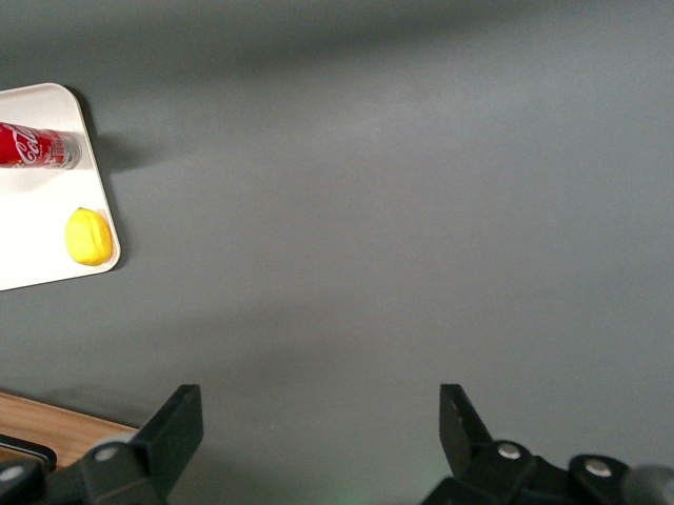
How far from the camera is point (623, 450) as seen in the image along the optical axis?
26.80 inches

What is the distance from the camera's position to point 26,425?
59.2 cm

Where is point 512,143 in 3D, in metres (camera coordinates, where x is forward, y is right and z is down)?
(0.585, 0.247, -0.159)

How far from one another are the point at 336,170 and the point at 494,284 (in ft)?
0.973

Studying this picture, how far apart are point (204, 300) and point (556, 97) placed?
0.595 m

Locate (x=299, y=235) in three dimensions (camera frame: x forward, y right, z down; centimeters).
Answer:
(60.2, -6.2, -2.7)

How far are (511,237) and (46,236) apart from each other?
2.274ft

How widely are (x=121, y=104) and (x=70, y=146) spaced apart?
94 mm

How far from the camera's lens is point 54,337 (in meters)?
0.624

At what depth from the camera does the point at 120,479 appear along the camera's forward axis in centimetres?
8.2

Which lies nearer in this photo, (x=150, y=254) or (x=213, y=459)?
(x=150, y=254)

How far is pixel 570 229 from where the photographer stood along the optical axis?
2.001 ft

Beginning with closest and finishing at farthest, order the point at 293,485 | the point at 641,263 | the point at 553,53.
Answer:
the point at 553,53 < the point at 641,263 < the point at 293,485

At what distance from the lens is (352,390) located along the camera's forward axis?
0.648 meters

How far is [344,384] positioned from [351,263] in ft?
0.648

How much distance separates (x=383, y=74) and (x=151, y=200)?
0.379 m

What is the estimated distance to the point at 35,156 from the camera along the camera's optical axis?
1.660 feet

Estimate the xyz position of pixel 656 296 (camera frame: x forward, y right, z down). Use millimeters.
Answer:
(633, 496, 68)

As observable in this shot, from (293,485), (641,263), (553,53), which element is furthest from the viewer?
(293,485)

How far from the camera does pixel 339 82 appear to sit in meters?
0.565

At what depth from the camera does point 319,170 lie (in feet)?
1.923

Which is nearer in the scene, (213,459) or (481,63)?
(481,63)
